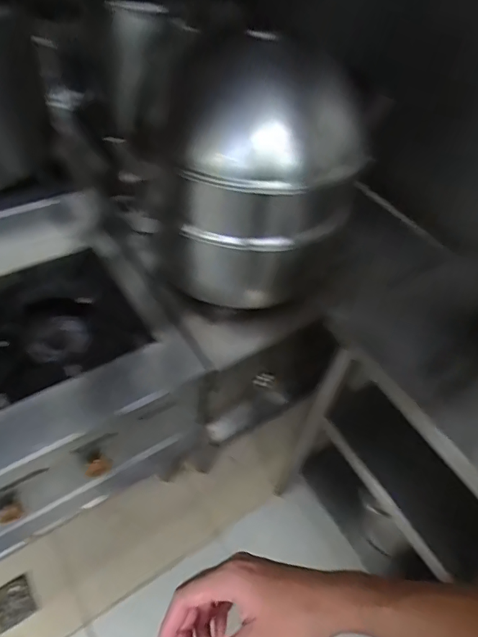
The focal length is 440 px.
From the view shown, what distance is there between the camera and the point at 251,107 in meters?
0.683

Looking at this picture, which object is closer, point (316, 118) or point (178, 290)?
point (316, 118)

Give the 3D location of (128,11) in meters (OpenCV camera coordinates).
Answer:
(-0.214, -0.592, 0.851)

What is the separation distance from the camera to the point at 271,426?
54.11 inches

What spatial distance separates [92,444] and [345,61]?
31.02 inches

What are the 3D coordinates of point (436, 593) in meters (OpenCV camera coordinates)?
(0.160, 0.224, 0.358)

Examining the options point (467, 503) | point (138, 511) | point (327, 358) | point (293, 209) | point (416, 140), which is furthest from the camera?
point (138, 511)

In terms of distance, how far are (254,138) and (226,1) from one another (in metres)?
0.575

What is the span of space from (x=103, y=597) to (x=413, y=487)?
909 millimetres

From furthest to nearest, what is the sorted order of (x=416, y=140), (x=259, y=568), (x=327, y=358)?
(x=327, y=358), (x=416, y=140), (x=259, y=568)

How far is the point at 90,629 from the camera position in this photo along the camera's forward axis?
1.139m

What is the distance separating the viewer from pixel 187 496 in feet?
4.516

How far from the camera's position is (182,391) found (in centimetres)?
85.7

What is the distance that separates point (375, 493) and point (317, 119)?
76.6 cm

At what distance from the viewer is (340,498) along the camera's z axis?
1.158 m

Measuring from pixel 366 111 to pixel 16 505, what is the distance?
98.1 cm

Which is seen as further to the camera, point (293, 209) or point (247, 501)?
point (247, 501)

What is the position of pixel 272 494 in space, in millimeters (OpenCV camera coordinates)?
(104, 543, 1361)

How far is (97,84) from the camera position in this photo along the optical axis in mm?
1076

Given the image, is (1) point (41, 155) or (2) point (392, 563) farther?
(2) point (392, 563)

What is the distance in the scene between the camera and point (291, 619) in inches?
13.48

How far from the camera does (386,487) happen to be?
36.50 inches

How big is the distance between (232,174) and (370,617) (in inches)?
20.99
